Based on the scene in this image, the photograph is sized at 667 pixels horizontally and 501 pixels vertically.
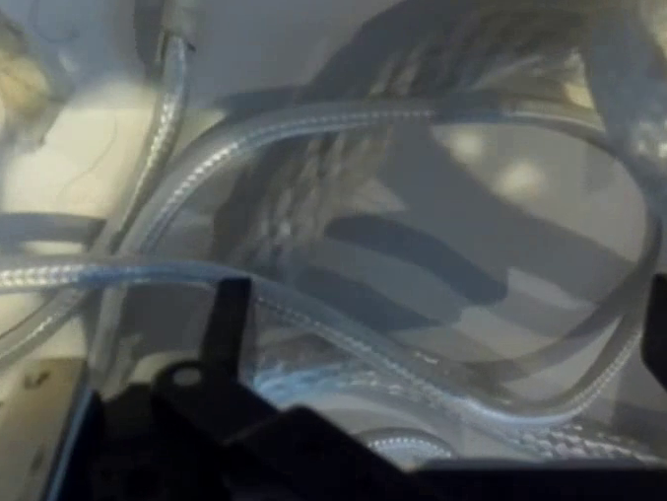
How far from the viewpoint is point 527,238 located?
0.662 feet

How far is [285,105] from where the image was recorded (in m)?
0.175

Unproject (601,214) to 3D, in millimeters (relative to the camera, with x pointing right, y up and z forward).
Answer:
(75, 10, 204)

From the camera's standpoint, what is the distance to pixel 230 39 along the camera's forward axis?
167mm

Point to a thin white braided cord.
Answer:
(335, 115)

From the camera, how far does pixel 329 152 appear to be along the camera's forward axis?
0.584ft

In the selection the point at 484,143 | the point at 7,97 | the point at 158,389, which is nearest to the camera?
the point at 158,389

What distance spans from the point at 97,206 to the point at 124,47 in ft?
0.126

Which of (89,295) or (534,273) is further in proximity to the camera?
(534,273)

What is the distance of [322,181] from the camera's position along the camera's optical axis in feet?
0.592

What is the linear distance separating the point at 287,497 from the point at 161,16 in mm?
115

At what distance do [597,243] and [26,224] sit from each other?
0.500ft

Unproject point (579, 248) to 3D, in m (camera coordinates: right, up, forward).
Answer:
(0.070, 0.001, 0.206)

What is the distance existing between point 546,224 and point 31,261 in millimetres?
133

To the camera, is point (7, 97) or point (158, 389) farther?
point (7, 97)

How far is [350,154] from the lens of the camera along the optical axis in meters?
0.179

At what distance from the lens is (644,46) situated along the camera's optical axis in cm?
13.6

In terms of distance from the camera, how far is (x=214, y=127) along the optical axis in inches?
6.81
